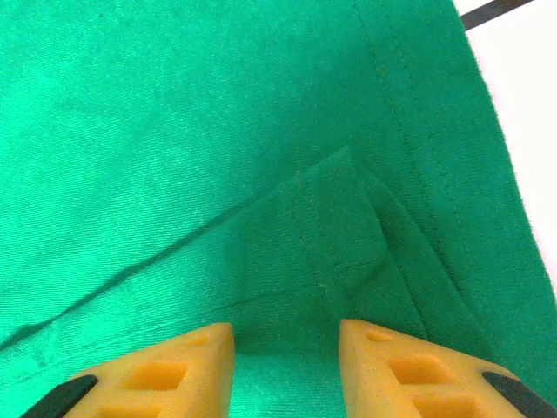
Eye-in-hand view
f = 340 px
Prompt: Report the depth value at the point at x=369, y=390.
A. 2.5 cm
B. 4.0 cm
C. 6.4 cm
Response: C.

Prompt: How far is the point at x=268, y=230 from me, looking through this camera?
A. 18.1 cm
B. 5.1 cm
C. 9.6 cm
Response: C.

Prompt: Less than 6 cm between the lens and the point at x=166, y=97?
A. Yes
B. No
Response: B.

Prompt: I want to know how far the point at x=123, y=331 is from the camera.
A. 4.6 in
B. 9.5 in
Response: A.

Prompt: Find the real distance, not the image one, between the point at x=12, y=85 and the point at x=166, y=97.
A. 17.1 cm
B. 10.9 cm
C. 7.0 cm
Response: C.

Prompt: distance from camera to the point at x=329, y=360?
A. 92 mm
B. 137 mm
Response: A.

